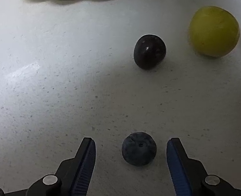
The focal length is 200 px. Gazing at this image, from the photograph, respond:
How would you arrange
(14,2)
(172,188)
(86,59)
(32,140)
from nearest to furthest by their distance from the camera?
1. (172,188)
2. (32,140)
3. (86,59)
4. (14,2)

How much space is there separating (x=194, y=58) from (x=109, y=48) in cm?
8.2

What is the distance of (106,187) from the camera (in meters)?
0.12

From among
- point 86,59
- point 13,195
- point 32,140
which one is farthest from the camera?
point 86,59

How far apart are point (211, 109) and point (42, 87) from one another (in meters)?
0.14

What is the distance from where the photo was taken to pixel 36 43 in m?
0.20

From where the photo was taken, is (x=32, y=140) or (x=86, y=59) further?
(x=86, y=59)

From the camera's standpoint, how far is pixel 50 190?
0.07 metres

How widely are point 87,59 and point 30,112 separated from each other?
7.0 centimetres

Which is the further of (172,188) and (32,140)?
(32,140)

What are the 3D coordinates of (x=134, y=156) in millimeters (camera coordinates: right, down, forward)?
(9, 37, 122)

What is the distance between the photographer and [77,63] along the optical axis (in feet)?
0.59

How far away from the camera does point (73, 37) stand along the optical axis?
0.20m

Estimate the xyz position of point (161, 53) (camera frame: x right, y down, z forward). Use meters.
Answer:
(0.035, -0.038, 0.163)

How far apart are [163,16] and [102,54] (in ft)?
0.30

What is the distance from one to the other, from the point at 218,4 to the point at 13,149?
0.30 metres

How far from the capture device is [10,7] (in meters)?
0.25

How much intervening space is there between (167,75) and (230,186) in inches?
4.56

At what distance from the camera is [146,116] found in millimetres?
149

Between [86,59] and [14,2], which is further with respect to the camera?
[14,2]

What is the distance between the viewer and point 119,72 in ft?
0.56

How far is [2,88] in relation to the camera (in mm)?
168

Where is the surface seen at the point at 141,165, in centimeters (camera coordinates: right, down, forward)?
(1.4, 4.3, 12.4)
